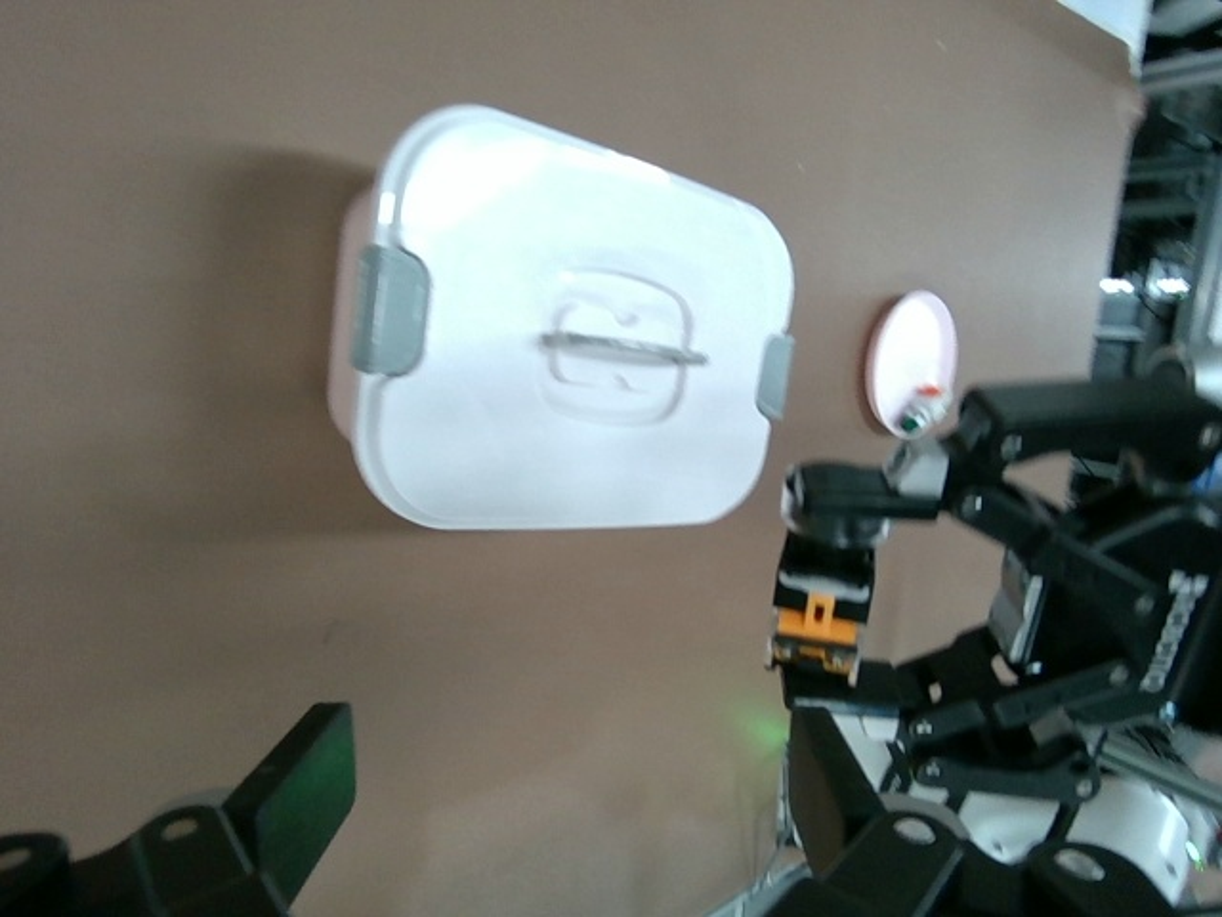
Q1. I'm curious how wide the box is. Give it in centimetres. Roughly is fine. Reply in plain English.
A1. The real-world width of the box is close to 33 centimetres.

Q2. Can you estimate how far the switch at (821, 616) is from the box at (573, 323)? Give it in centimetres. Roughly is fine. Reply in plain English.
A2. From the box to the switch it is 28 centimetres.

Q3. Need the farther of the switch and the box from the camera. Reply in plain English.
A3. Between the switch and the box, the greater distance from the camera belongs to the box.

